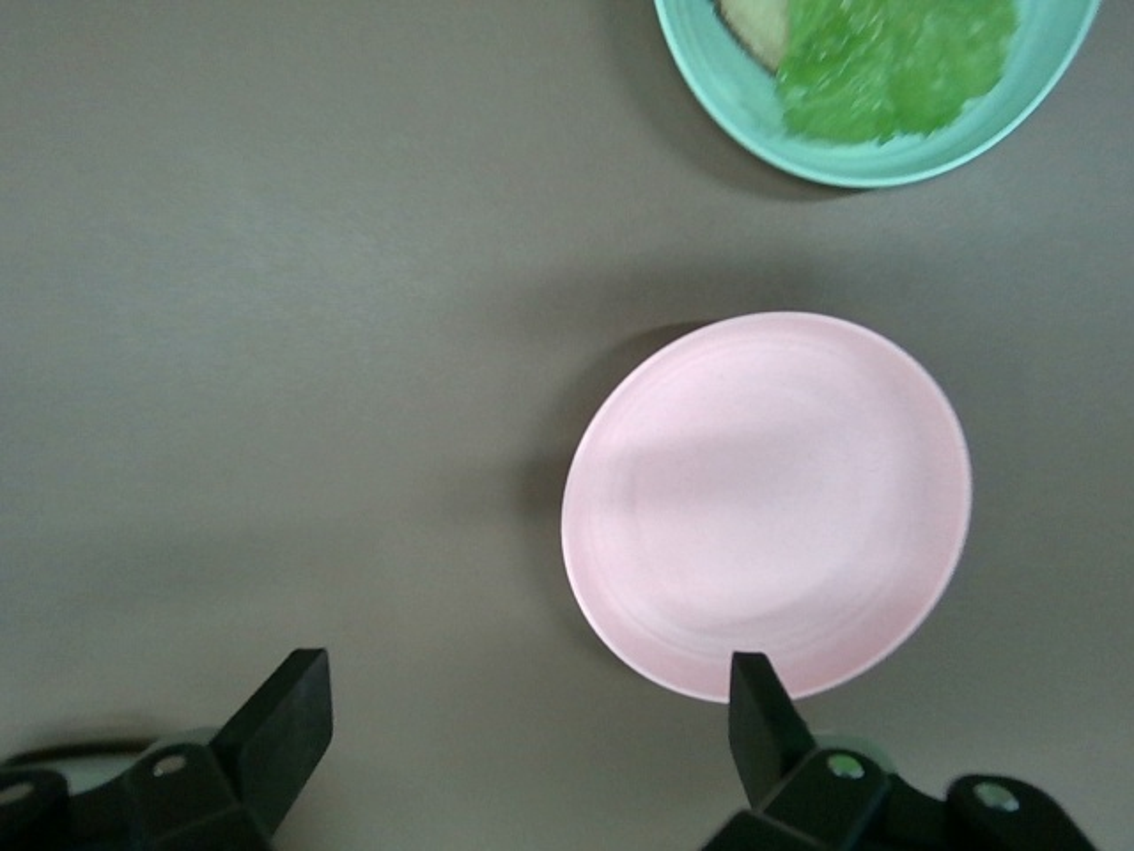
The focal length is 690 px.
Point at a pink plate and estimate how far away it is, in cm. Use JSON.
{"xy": [769, 495], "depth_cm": 35.3}
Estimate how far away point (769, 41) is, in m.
0.29
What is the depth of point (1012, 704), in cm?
39.4
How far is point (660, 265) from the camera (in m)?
0.33
